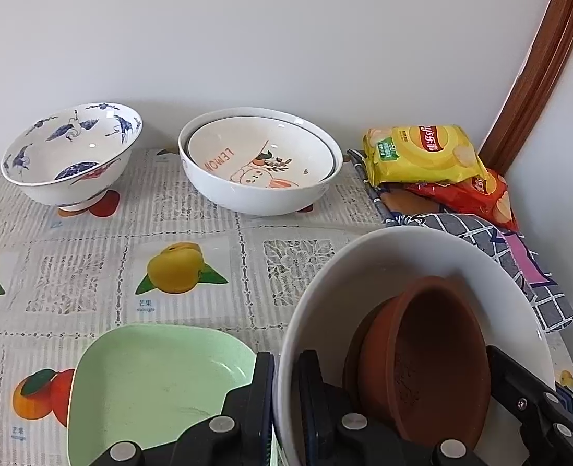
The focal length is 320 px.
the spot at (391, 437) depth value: 65 millimetres
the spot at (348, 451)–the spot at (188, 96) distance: 466 millimetres
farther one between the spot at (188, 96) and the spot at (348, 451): The spot at (188, 96)
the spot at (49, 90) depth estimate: 337 millimetres
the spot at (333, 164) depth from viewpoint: 386 millimetres
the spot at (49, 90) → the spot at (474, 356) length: 546 millimetres
